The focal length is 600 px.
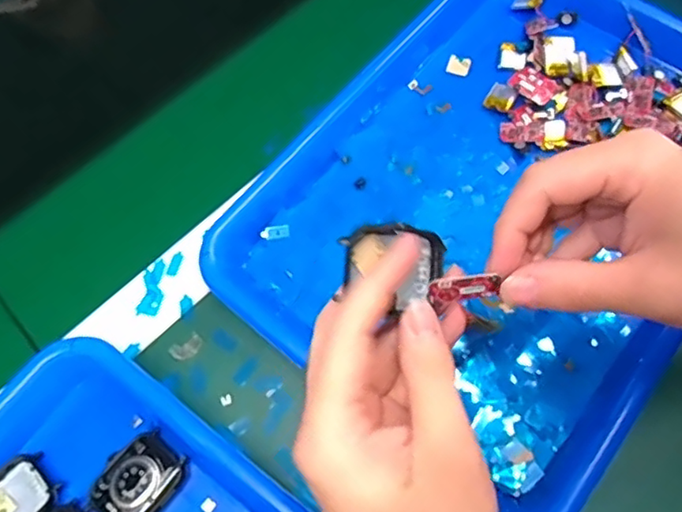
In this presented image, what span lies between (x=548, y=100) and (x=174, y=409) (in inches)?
11.45

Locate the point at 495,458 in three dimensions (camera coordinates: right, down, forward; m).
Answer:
(0.082, 0.104, 0.320)

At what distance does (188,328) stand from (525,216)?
0.226 meters

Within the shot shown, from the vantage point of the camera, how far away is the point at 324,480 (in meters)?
0.214

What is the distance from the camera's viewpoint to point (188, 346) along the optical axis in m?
0.373

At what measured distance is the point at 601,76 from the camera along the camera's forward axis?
380mm

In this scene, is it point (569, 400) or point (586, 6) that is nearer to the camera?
point (569, 400)

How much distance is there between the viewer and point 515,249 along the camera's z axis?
0.778 feet

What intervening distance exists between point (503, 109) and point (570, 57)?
0.062 metres

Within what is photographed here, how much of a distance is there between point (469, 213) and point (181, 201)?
0.756 meters

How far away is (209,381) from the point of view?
36.6cm

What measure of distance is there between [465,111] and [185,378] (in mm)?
242

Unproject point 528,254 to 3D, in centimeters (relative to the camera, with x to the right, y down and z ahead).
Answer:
(8.2, -0.1, 25.5)

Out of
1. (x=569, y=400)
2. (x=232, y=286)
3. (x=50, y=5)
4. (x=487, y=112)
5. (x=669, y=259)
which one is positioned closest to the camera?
(x=669, y=259)

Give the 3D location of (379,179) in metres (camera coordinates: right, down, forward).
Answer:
(0.026, -0.051, 0.390)

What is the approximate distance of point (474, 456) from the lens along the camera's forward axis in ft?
0.722

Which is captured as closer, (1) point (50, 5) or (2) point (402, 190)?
(2) point (402, 190)

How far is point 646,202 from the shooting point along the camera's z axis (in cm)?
21.6

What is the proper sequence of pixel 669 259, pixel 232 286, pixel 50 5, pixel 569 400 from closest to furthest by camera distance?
1. pixel 669 259
2. pixel 569 400
3. pixel 232 286
4. pixel 50 5

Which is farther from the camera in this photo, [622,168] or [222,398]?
[222,398]

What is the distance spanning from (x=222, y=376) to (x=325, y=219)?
0.111 m

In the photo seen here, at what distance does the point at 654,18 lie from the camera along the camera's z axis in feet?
1.235

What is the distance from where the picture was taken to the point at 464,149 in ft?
1.273
